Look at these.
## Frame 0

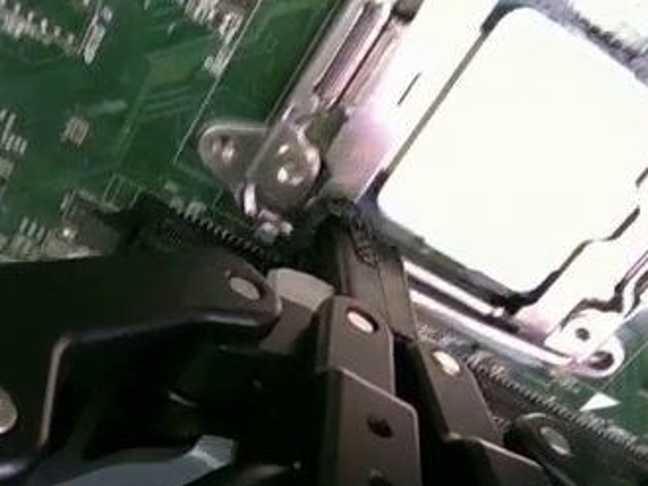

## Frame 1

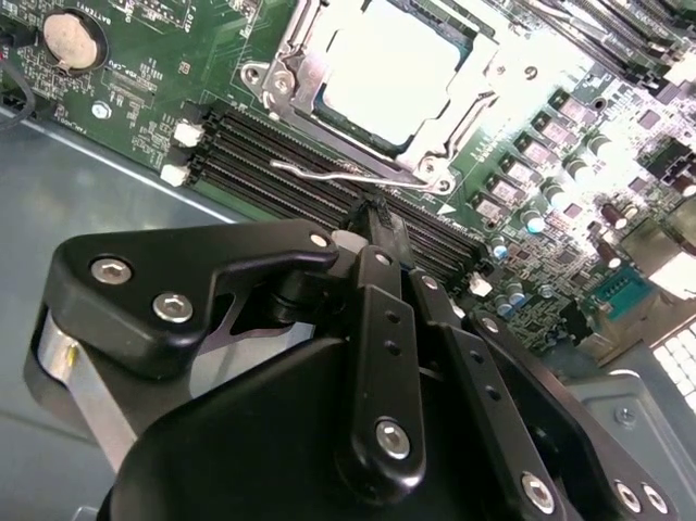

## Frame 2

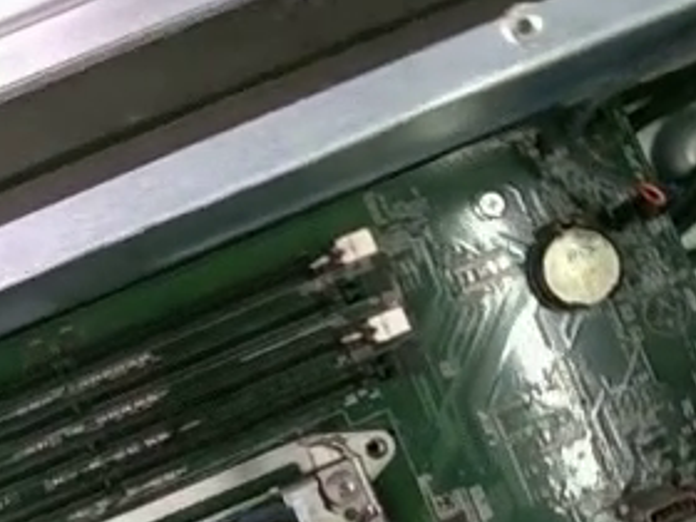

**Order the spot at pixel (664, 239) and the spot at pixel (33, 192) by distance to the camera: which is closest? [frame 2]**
The spot at pixel (33, 192).

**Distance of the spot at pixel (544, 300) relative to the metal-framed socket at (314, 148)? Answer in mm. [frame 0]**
56 mm.

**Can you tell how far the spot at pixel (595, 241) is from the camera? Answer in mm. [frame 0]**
154 mm.

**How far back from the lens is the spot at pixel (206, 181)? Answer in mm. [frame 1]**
198 mm.

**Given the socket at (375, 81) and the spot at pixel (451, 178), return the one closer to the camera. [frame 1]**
The socket at (375, 81).

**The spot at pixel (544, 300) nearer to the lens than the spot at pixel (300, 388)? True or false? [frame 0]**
False.

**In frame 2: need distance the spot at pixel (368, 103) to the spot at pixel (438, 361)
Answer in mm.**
161 mm.

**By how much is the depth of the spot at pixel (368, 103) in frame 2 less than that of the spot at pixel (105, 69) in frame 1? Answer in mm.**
67 mm.

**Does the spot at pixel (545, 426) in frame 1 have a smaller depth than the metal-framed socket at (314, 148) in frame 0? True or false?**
True.

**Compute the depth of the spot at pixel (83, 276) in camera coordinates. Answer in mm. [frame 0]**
99 mm.

